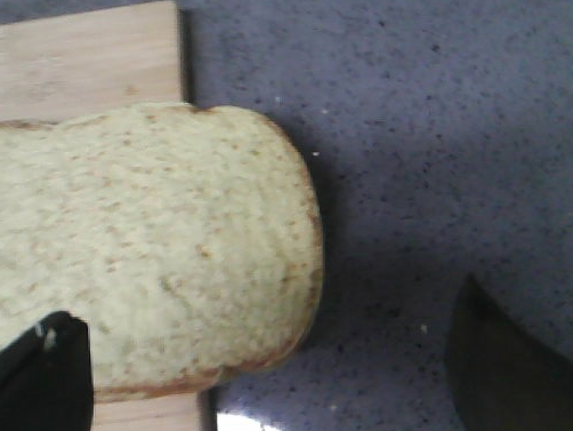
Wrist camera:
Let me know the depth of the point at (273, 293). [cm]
21.2 cm
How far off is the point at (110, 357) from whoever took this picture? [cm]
20.9 cm
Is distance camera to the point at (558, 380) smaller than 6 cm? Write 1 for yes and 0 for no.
0
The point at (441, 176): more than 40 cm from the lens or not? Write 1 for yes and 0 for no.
0
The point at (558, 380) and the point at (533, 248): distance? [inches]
6.8 in
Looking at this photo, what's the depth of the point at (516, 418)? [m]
0.093 m
